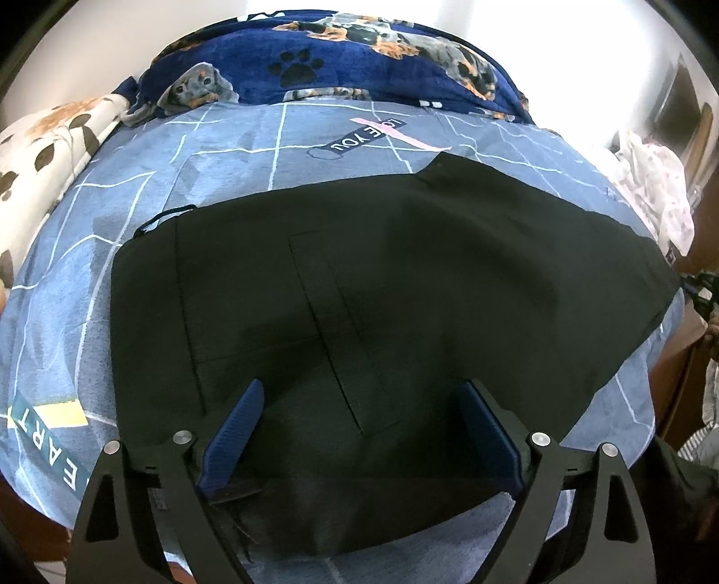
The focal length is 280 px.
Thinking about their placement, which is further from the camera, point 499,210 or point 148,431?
point 499,210

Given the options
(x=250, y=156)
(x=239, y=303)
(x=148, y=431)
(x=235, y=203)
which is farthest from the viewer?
(x=250, y=156)

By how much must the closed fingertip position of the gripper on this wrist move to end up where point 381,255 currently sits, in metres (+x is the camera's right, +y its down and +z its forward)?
(0.012, -0.062, 0.020)

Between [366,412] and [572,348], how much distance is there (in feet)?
0.46

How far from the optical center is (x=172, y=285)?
12.0 centimetres

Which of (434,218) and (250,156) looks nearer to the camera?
(434,218)

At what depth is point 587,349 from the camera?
0.462ft

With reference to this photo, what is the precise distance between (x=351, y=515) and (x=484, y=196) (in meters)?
0.24

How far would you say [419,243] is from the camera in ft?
0.53

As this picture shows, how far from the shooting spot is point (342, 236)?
0.504 ft

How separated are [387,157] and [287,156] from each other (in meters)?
0.10

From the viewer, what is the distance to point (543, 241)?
0.610 feet

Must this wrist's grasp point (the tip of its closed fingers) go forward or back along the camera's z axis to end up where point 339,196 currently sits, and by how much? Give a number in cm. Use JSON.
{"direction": "forward", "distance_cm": 3.8}

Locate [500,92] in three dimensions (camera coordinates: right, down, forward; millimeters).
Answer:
(293, -441, 393)

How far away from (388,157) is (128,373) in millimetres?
278

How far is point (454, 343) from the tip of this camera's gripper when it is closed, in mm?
50

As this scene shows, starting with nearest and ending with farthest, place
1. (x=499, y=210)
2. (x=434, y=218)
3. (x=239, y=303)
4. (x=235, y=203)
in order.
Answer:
(x=239, y=303)
(x=235, y=203)
(x=434, y=218)
(x=499, y=210)

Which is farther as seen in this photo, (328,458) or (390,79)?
(390,79)

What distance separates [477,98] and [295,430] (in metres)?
0.58

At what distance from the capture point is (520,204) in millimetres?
209

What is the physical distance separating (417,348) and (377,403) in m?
0.03

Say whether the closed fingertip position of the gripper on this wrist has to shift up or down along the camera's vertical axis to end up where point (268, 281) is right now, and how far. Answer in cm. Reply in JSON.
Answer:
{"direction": "up", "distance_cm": 4.6}

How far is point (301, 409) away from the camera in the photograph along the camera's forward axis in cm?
10.7

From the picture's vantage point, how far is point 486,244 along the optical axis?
0.545 feet

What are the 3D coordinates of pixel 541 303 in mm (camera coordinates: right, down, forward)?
(120, 0, 154)

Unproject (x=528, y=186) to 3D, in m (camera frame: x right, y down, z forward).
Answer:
(0.176, -0.123, 0.230)

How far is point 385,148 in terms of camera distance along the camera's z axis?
26.1 cm
